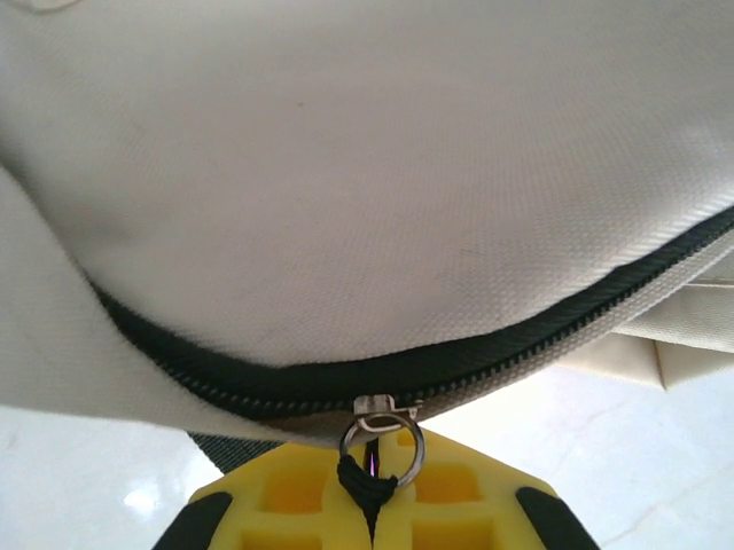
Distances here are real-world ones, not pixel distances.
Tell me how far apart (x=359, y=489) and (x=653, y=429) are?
0.720ft

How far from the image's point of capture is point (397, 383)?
0.08 metres

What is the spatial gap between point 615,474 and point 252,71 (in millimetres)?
243

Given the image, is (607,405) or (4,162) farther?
(607,405)

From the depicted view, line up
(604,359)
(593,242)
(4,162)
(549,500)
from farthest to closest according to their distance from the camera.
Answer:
1. (604,359)
2. (4,162)
3. (593,242)
4. (549,500)

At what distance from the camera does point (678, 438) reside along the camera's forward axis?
0.23 m

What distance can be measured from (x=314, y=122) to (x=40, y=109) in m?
0.09

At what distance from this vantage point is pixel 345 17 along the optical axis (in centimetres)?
16.6

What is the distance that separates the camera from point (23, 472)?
0.501 ft

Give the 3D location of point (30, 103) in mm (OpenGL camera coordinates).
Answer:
(-110, 55, -145)

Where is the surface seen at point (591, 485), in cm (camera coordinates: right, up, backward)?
(10.8, -10.3, -21.6)

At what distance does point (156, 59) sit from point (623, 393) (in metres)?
0.24

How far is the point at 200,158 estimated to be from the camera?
0.14 m

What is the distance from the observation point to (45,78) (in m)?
0.15

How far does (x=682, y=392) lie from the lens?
0.23m

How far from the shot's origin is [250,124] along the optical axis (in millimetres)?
152

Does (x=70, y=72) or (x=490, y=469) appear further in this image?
(x=70, y=72)
